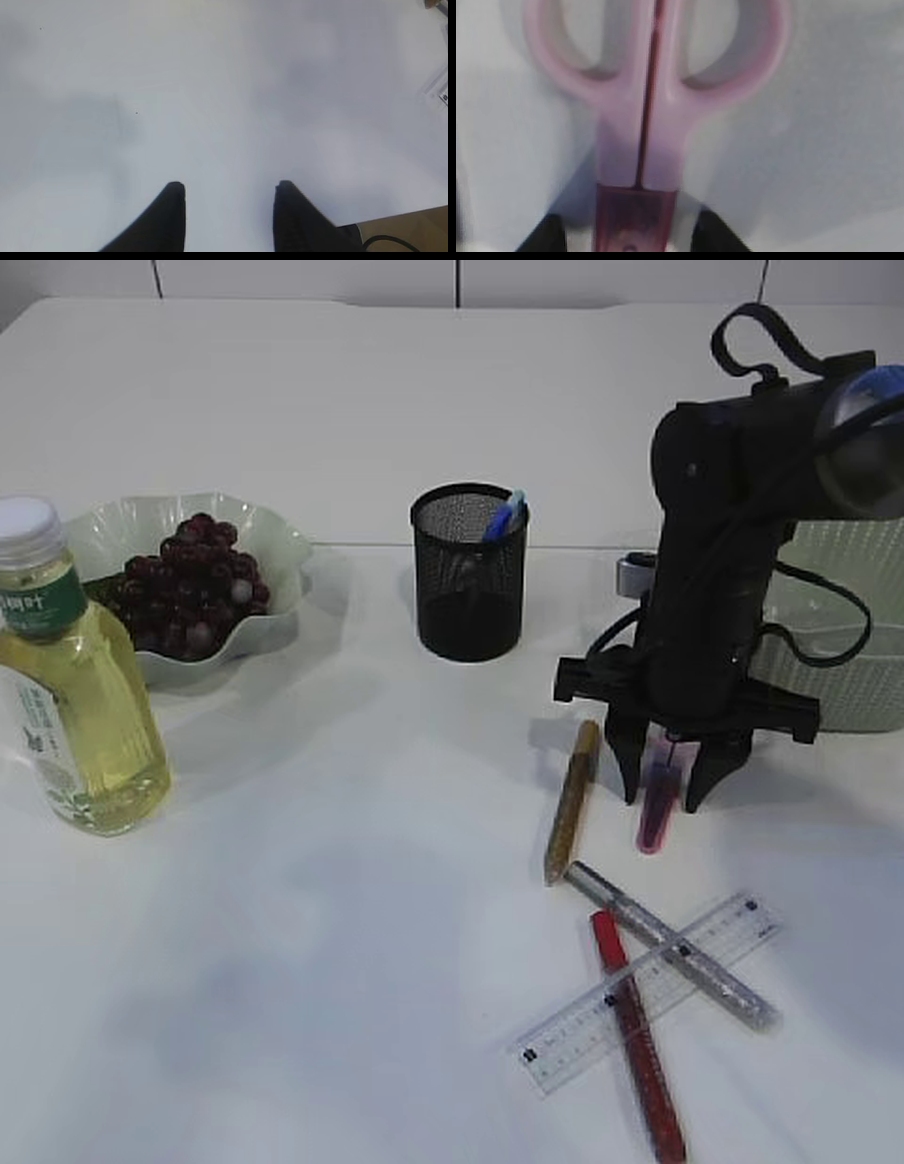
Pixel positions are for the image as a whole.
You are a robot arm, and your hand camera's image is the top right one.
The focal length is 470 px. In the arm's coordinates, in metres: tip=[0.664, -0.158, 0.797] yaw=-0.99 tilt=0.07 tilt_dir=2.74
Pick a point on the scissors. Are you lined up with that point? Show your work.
Scissors: at (639, 202)
Going straight down, the gripper lands at: (625, 227)
Gap right in the image ~ 0.003 m
Gap up in the image ~ 0.014 m
Image right, in the arm's axes = (cos(yaw), sin(yaw)) = (cos(-0.99), sin(-0.99)) = (0.549, -0.836)
Image up, in the arm's axes = (-sin(yaw), cos(yaw)) = (0.836, 0.549)
Move = gap right * image right + gap up * image up = 0.003 * (0.549, -0.836) + 0.014 * (0.836, 0.549) = (0.013, 0.005) m
New position = tip + move = (0.664, -0.158) + (0.013, 0.005) = (0.677, -0.153) m
Length of the move = sqrt(0.013**2 + 0.005**2) = 0.014 m
Lined up (within 0.02 m)? 0.014 < 0.02, so yes
